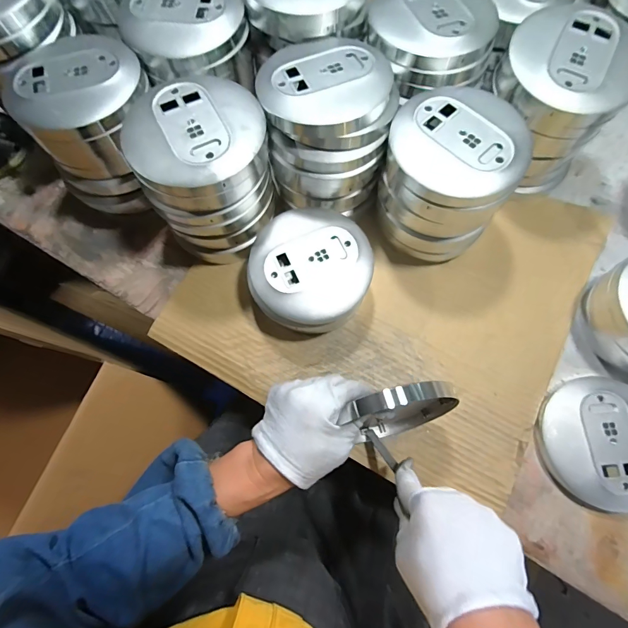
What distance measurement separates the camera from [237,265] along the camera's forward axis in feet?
1.516

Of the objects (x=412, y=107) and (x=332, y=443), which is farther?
(x=412, y=107)

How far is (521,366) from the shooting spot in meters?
0.425

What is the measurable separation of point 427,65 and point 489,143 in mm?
124

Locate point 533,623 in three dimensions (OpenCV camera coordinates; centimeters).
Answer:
(13.7, 19.3, 22.6)

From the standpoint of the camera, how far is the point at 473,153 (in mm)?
343

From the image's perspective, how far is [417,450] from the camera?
15.77 inches

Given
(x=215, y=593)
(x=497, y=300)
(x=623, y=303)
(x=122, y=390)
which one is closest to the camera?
(x=215, y=593)

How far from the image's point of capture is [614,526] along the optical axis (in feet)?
1.240

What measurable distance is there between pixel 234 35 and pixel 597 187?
0.501 m

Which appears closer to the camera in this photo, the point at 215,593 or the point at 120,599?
the point at 120,599

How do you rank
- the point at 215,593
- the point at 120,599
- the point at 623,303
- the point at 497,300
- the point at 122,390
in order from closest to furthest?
1. the point at 120,599
2. the point at 215,593
3. the point at 623,303
4. the point at 497,300
5. the point at 122,390

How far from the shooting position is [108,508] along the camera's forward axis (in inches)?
11.70

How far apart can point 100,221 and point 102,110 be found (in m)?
0.169

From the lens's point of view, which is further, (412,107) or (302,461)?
(412,107)

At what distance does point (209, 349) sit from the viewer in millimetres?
437

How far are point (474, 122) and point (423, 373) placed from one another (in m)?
0.266

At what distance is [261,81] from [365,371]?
32.5 cm

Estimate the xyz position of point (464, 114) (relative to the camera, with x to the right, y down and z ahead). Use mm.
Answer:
(148, -196, 356)

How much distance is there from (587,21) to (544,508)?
508mm

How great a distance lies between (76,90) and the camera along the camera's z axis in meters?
0.355

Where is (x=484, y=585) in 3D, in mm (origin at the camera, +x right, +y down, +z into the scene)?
(107, 170, 226)

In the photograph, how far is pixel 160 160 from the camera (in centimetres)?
33.1
